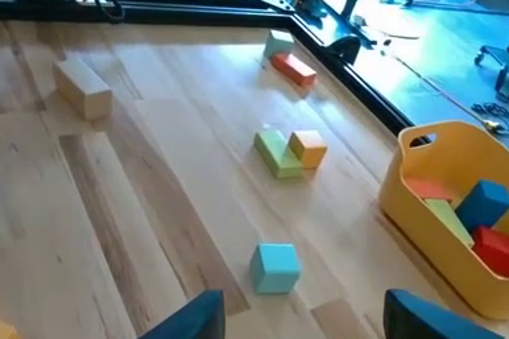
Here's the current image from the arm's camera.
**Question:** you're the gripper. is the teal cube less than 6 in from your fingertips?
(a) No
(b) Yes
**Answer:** (a)

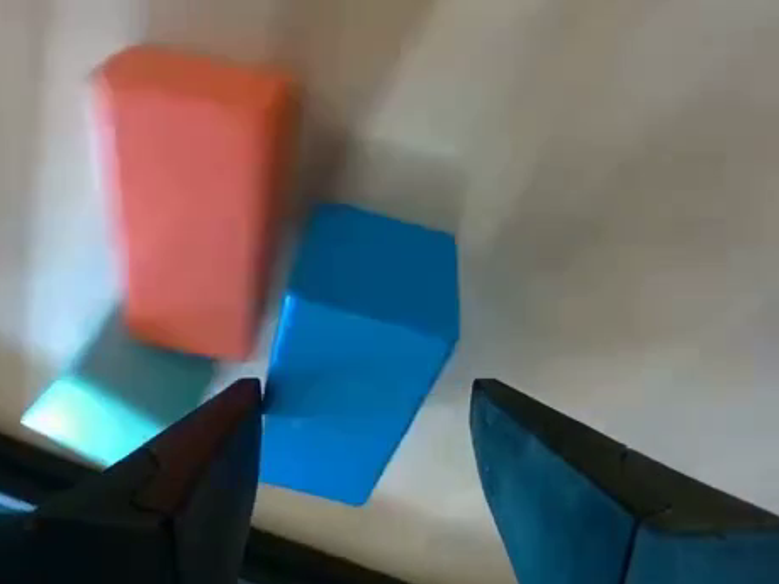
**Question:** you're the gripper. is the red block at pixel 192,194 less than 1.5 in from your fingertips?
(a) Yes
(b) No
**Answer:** (b)

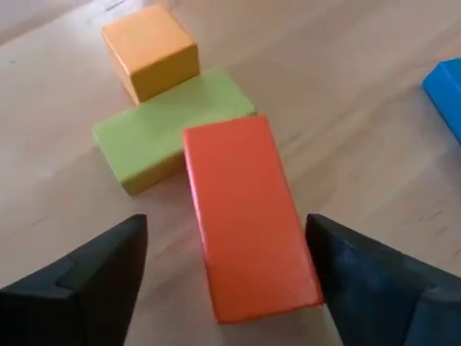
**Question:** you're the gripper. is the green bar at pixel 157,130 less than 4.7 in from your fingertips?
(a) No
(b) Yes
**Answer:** (b)

